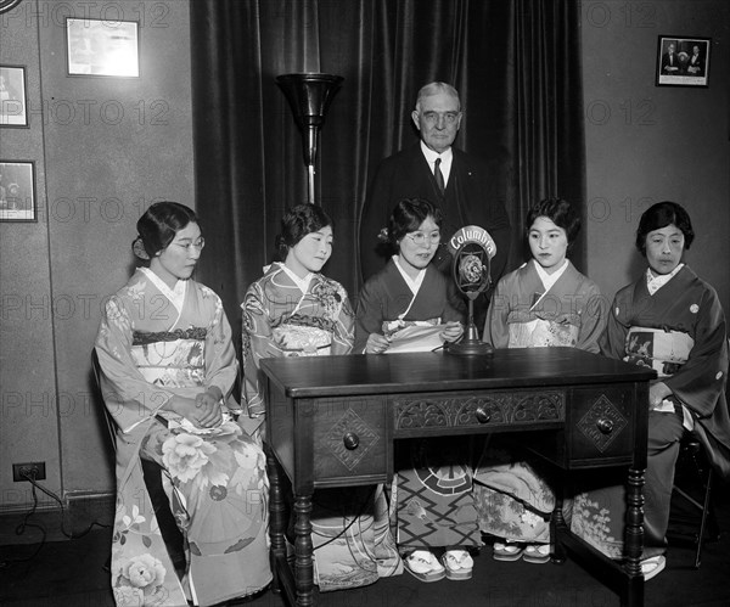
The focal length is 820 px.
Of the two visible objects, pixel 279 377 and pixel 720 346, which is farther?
pixel 720 346

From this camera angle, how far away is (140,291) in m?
3.34

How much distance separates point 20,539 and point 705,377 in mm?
3194

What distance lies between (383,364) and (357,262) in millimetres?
1298

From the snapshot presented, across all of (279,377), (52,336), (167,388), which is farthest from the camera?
(52,336)

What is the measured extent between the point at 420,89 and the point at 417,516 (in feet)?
7.04

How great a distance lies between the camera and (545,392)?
287cm

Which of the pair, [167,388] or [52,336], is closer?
[167,388]

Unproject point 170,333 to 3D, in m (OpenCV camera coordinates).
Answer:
(-0.79, 0.12, 3.36)

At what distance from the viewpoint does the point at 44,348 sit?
12.9ft

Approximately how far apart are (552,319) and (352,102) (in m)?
1.52

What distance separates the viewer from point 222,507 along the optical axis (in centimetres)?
303

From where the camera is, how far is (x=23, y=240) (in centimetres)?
386

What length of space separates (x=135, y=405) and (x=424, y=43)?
2349 mm

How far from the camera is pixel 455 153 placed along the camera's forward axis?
4.21m

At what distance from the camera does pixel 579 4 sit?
4457 mm

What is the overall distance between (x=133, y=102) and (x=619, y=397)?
260 cm

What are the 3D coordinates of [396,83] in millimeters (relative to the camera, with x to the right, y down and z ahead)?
(160, -1135, 4250)

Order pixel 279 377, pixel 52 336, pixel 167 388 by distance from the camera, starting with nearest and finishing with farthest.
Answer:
1. pixel 279 377
2. pixel 167 388
3. pixel 52 336

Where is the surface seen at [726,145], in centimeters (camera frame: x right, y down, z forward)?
(209, -92, 477)

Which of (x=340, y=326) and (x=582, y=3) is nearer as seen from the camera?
(x=340, y=326)

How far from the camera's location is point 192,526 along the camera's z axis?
3021mm

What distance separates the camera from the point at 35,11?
3.79 metres
